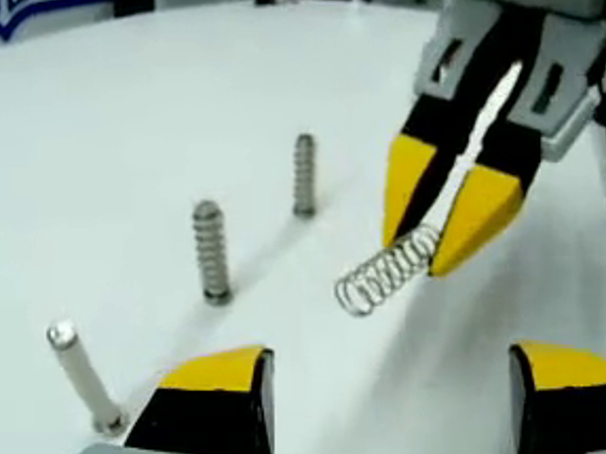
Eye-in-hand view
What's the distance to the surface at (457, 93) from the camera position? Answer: Its depth is about 7.0 in.
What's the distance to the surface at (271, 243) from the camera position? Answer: Its depth is about 11.3 in.
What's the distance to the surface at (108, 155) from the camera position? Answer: Its depth is about 15.2 in.
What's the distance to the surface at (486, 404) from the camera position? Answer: Its depth is about 7.2 in.
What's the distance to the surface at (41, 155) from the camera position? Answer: Its depth is about 15.0 in.
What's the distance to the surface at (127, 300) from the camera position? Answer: Its depth is about 9.4 in.
